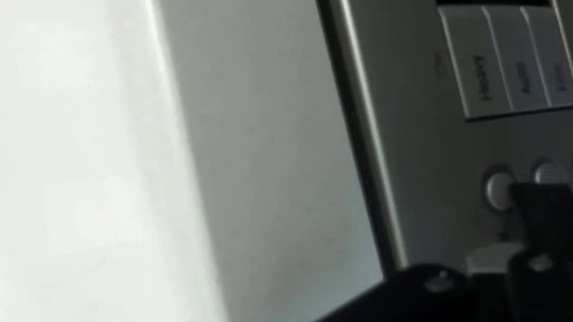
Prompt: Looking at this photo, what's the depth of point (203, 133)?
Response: It's about 5.4 in away.

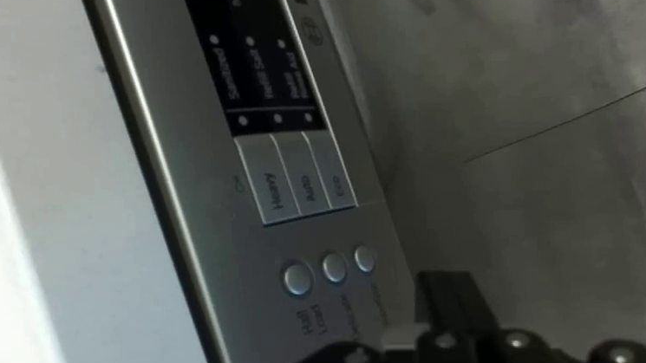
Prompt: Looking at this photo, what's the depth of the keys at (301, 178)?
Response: It's about 8.4 in away.

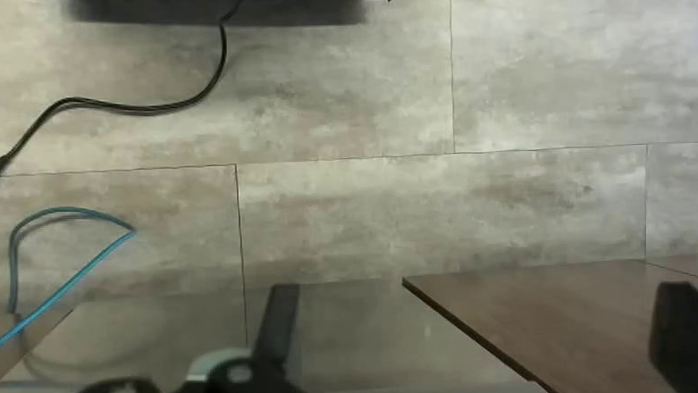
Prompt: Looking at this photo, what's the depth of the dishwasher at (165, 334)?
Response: It's about 38.7 in away.

